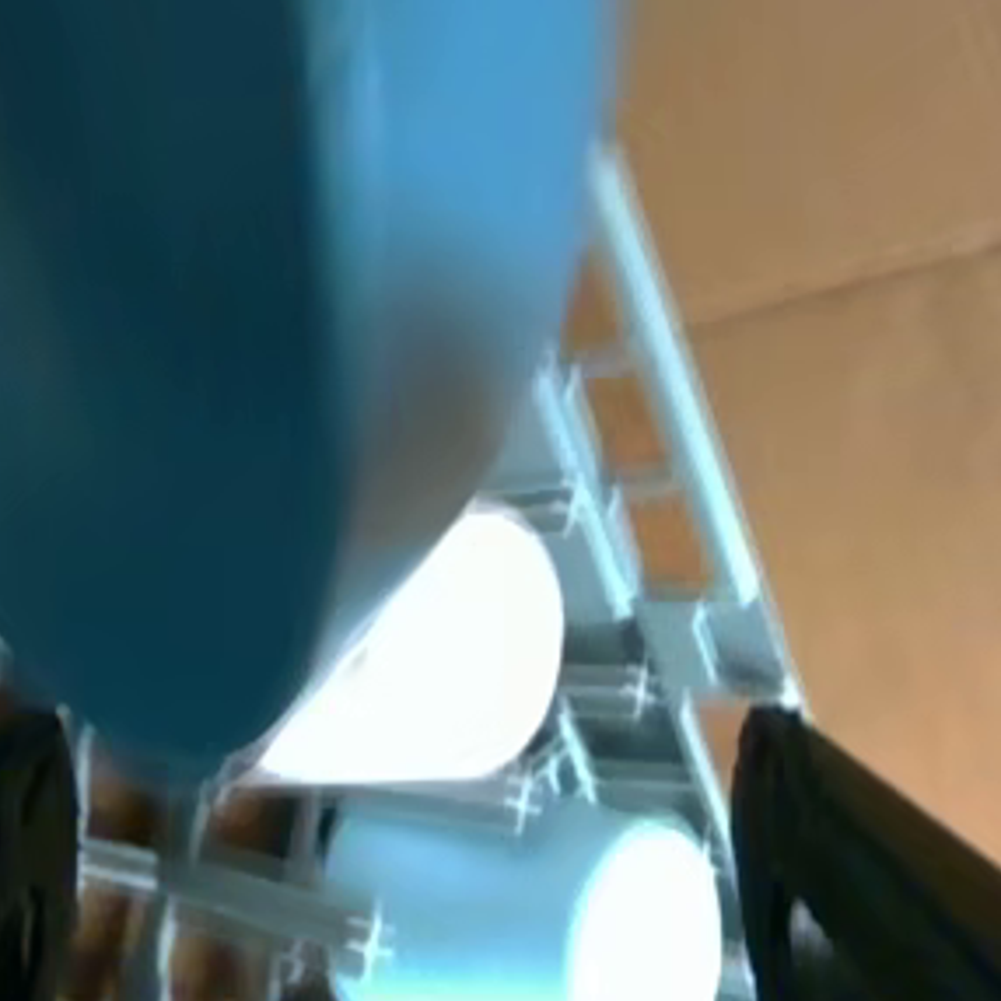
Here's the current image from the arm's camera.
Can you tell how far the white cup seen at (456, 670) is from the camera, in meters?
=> Roughly 0.248 metres
